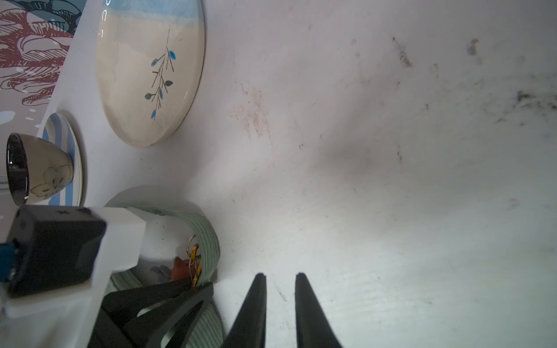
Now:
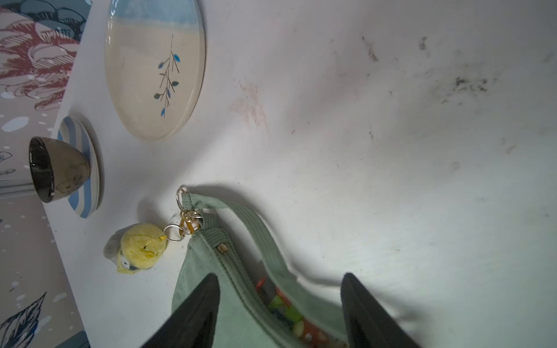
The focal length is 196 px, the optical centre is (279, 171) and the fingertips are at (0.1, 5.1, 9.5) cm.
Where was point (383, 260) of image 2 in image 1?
[410, 313]
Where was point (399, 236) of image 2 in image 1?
[431, 284]
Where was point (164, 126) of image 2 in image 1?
[153, 130]
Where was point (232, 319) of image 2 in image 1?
out of view
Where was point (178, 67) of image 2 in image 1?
[173, 65]
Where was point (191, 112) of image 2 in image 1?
[185, 116]
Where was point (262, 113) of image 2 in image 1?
[266, 122]
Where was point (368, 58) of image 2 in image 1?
[399, 63]
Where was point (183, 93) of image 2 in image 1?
[177, 94]
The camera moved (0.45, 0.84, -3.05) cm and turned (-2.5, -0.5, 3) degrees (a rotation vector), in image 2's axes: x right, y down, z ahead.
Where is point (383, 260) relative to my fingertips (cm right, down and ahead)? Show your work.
Match in image 1: (410, 313)
Lens distortion: small
Corrected for the turn = (410, 313) rotated by (2.5, 0.5, -3) degrees = (416, 294)
Shift in y = 294 − 260 = 34 px
Pixels from centre = 294 − 171 = 123 px
Depth = (focal length × move down − pixels from centre × move ahead) ÷ shift = (196 × 0.84 − 123 × (-3.05)) ÷ 34 = (164.64 − (-375.15)) ÷ 34 = 539.79 ÷ 34 = 15.9 cm
Right of the camera ≈ 8.5 cm
Down from the camera ≈ 6.7 cm
Offset = (right, down, depth) − fingertips = (8.5, 6.7, 15.9) − (0.1, 5.1, 9.5) = (8.4, 1.6, 6.4) cm
Between the fingers? no
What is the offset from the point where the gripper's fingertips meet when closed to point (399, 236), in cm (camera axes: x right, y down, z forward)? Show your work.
Match in image 1: (431, 284)
Lens distortion: small
Corrected for the turn = (431, 284) rotated by (2.5, 0.5, -3) degrees = (436, 266)
Shift in x = 436 − 399 = 37 px
Pixels from centre = 436 − 279 = 157 px
Depth = (focal length × move right − pixels from centre × move ahead) ÷ shift = (196 × 0.45 − 157 × (-3.05)) ÷ 37 = (88.2 − (-478.85)) ÷ 37 = 567.05 ÷ 37 = 15.3 cm
Right of the camera ≈ 9.4 cm
Down from the camera ≈ 4.7 cm
Offset = (right, down, depth) − fingertips = (9.4, 4.7, 15.3) − (0.1, 5.1, 9.5) = (9.3, -0.4, 5.8) cm
Between the fingers? no
